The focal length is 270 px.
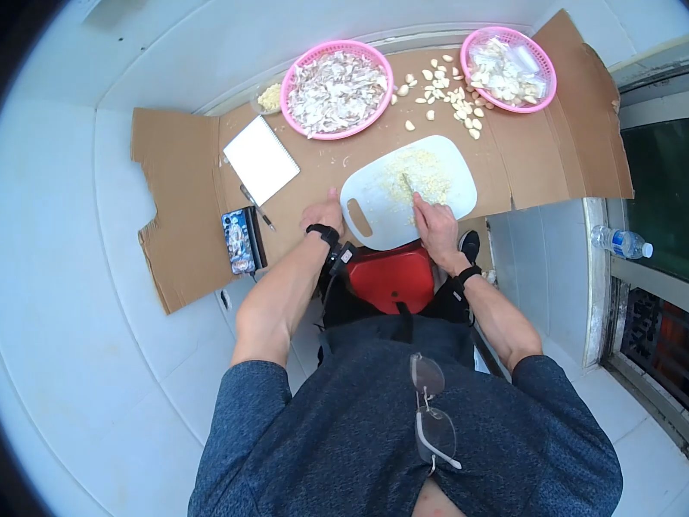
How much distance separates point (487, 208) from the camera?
575 millimetres

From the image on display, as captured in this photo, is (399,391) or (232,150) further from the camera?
(232,150)

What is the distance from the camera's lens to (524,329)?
1.207 ft

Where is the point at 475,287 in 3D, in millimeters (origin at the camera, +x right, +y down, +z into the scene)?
(255, 56, 470)

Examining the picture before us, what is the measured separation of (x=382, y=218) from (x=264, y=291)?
366mm

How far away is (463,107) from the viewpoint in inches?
20.72

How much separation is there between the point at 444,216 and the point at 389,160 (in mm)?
185

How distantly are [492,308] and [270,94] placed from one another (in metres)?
0.703

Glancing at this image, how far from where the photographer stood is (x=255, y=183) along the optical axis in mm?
641

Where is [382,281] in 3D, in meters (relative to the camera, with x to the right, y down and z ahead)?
(0.140, 0.085, 0.977)

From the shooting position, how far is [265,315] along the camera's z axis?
313 millimetres

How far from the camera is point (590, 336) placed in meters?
0.528

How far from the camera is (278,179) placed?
2.067 feet

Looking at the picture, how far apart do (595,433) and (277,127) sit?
0.827 m

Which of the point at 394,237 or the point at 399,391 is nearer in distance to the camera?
the point at 399,391

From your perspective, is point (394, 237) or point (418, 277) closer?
point (394, 237)

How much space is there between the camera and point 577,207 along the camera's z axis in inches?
19.94

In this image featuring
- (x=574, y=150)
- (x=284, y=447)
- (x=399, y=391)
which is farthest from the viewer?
(x=574, y=150)

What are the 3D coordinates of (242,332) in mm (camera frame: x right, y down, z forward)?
(-128, 90, 303)

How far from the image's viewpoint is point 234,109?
23.76 inches

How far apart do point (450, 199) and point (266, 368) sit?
1.733ft

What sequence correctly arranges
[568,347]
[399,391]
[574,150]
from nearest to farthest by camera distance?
1. [399,391]
2. [574,150]
3. [568,347]

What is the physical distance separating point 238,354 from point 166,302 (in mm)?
305
